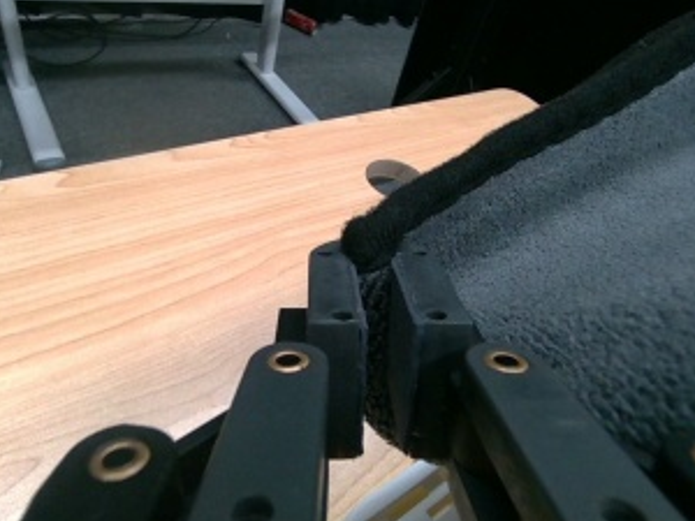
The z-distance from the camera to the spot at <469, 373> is 7.1 cm.
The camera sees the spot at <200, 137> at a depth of 139.4 cm.
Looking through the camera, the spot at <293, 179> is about 35.7 cm away.
